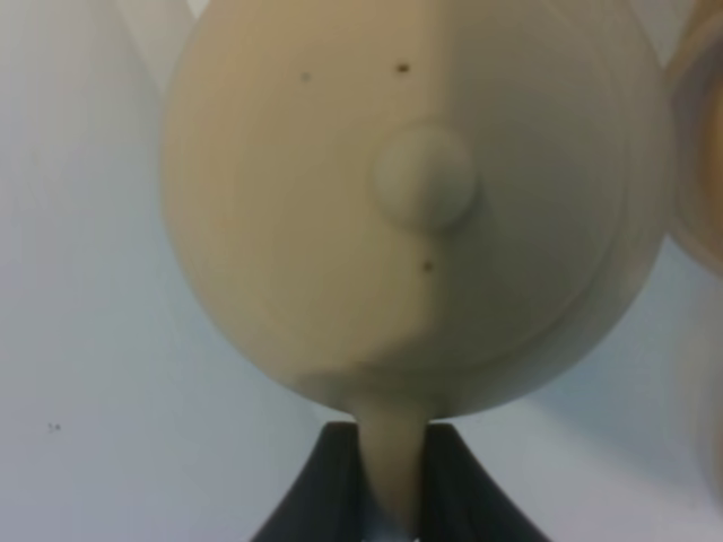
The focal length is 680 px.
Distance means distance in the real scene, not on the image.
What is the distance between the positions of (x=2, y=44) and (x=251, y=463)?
17.3 cm

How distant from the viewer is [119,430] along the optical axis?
0.861ft

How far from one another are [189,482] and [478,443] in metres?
0.113

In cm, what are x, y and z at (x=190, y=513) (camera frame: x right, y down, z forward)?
(-6.9, 9.3, 27.1)

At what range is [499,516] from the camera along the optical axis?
88mm

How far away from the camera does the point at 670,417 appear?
0.205 m

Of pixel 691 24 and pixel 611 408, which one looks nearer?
pixel 691 24

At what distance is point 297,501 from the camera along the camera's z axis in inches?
3.64

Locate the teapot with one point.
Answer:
(407, 192)

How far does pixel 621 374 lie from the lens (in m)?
0.210

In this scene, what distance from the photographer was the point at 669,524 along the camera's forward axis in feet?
0.709

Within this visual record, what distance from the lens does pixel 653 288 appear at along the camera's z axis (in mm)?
192

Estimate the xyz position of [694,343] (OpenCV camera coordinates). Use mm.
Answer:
(90, 19, 192)

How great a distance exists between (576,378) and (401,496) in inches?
5.16

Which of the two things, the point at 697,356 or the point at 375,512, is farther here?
the point at 697,356

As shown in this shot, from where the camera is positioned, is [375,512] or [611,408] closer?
[375,512]

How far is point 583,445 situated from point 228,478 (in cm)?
13.3

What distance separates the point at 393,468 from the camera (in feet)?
0.345
